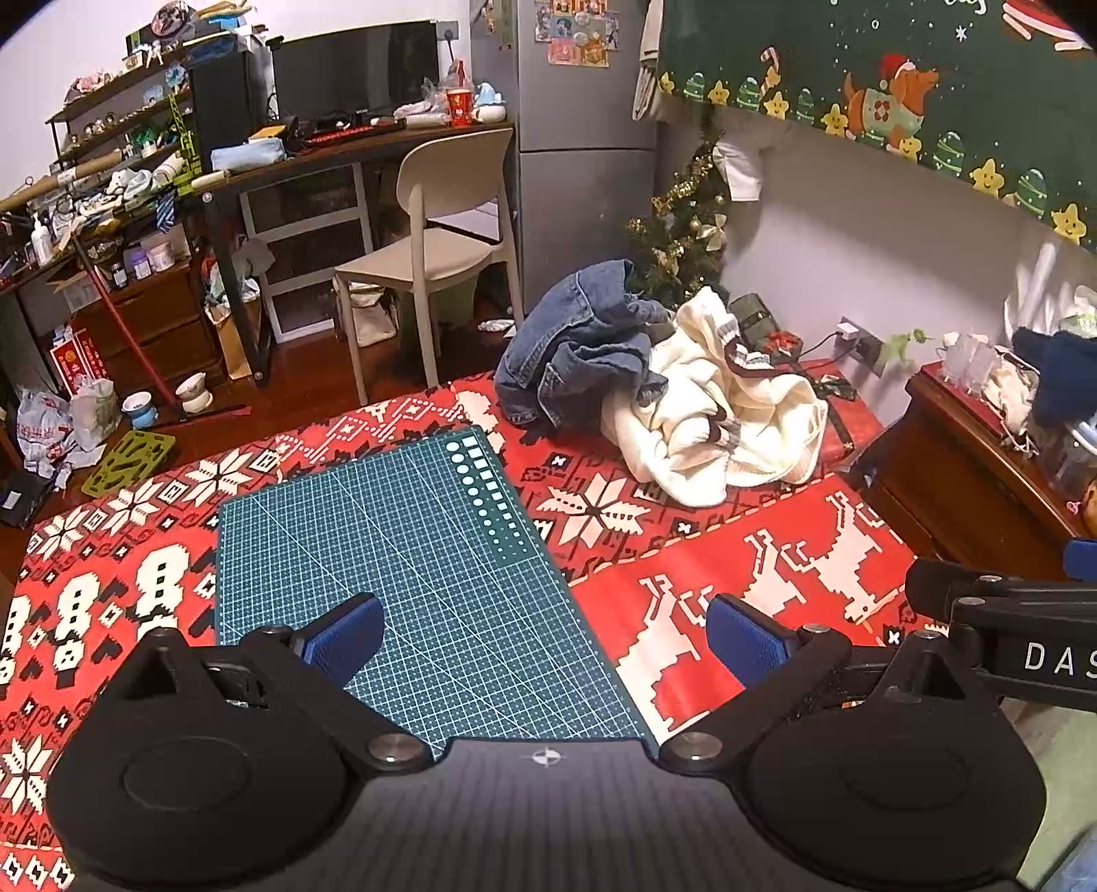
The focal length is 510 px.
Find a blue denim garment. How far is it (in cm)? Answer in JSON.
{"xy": [584, 345], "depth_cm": 44.5}
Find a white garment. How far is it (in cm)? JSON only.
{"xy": [721, 429], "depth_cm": 45.9}
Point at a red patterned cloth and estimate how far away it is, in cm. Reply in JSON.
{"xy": [123, 565], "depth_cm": 40.6}
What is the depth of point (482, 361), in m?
1.597
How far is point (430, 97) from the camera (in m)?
1.400
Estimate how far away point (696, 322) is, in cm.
49.1
